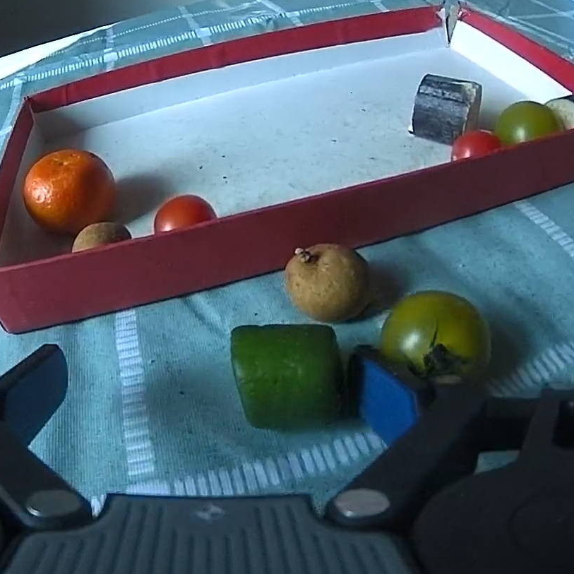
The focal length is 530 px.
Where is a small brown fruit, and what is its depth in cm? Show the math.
Pixel: (327, 276)
Endpoints: (285, 283), (368, 283)
Apparent size = 368 − 285 = 83 px
Physical size ≈ 2.8 cm
Distance from the camera = focal length × physical size / apparent size = 530 × 2.8 / 83 = 17.9 cm
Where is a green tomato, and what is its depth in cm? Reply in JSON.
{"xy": [437, 333], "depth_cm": 13.3}
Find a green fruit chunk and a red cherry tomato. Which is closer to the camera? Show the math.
Green fruit chunk: at (284, 368), depth ≈ 13.8 cm
Red cherry tomato: at (190, 206), depth ≈ 21.2 cm
Depths: 13.8 < 21.2
Closer to the camera: green fruit chunk
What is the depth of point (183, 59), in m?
0.342
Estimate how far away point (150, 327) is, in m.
0.196
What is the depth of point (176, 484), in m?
0.141
